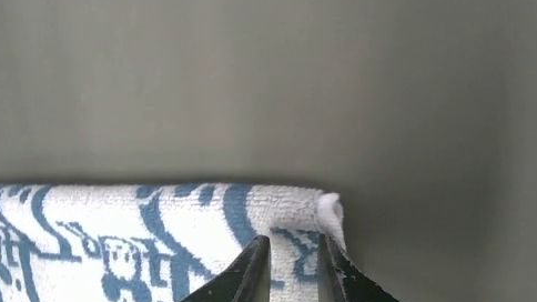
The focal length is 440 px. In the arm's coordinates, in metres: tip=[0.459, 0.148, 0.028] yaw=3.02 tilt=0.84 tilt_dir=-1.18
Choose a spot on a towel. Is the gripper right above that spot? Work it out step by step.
Towel: at (62, 254)
Spot straight below the gripper: (296, 243)
Gap right in the image ~ -0.137 m
Gap up in the image ~ -0.028 m
Image right, in the arm's axes = (cos(yaw), sin(yaw)) = (cos(3.02), sin(3.02)) = (-0.993, 0.121)
Image up, in the arm's axes = (-sin(yaw), cos(yaw)) = (-0.121, -0.993)
Move = gap right * image right + gap up * image up = -0.137 * (-0.993, 0.121) + (-0.028) * (-0.121, -0.993) = (0.139, 0.011) m
New position = tip + move = (0.459, 0.148) + (0.139, 0.011) = (0.598, 0.159) m
Distance to move = sqrt(0.139**2 + 0.011**2) = 0.139 m
Lined up (within 0.02 m)? 0.139 >= 0.02, so no
